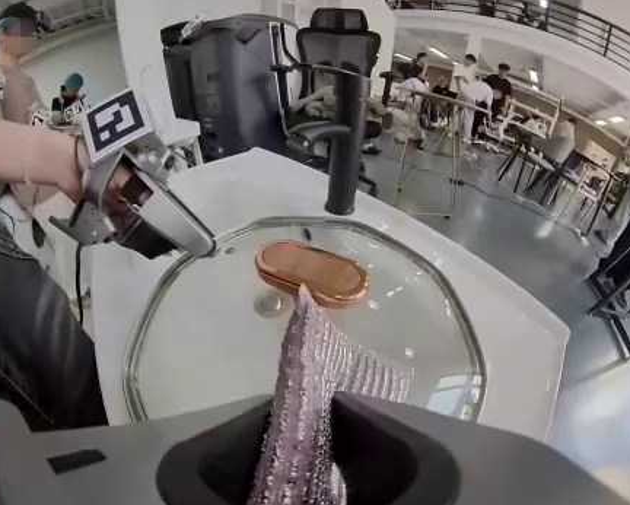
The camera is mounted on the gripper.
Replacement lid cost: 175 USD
Input: What's the distance to the surface at (x=171, y=394) from the camera position in centimeters? Tell me briefly.
Output: About 13.2 centimetres.
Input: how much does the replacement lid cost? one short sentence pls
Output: The replacement lid costs 175 USD.
Input: How far is the lid at (x=225, y=339) from where the picture was taken in centimeters? Tell me briefly.
Output: It's roughly 17.5 centimetres from the lens.
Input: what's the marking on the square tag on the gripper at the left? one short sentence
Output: It has a black and white blocky fiducial-style pattern.
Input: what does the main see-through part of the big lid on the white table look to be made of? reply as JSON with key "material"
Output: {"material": "glass"}
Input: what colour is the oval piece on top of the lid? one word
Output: Copper
